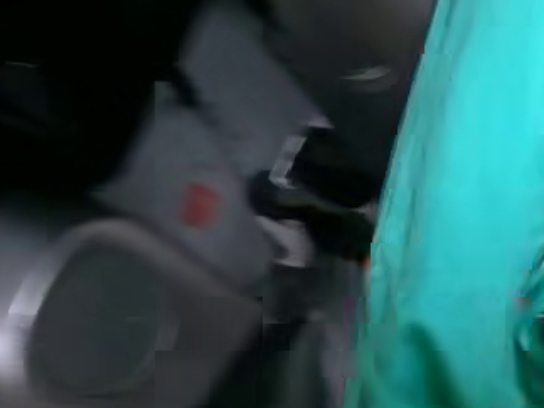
How far away does the point at (128, 236) sit from the point where this was shot? 0.280 m
Checking: how far is the point at (103, 388) from my camera right now? 0.270 m
How far is the point at (543, 329) from where the picture was taken? 0.092 m
If I'm looking through this camera, how far away is the point at (288, 346)? 0.086 m
Work out how far the point at (374, 29) is from the camera's viewpoint. 0.394 m
What's the distance from my viewpoint to the point at (522, 27)? 0.096 m
